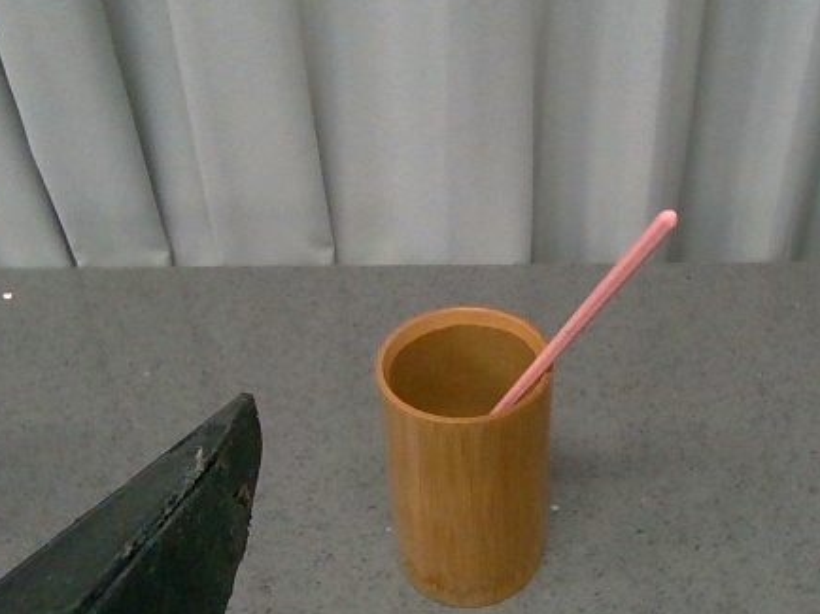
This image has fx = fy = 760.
Would the NumPy slice img[:, img.shape[1] // 2:] include the chopstick at 584,316?
yes
If this photo were flipped top-to-bottom, on which side of centre would the chopstick at 584,316 be: left or right?
right
